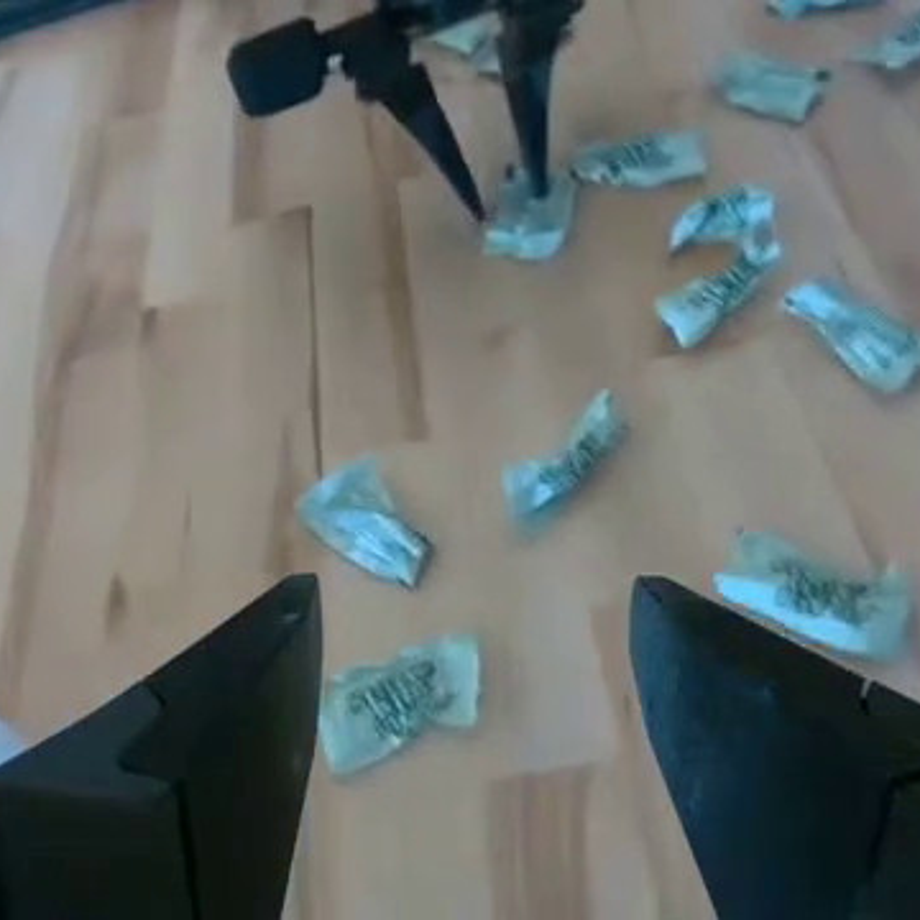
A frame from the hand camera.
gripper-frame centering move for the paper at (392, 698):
left: 0.014m; down: 0.103m
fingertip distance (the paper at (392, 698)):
0.163m
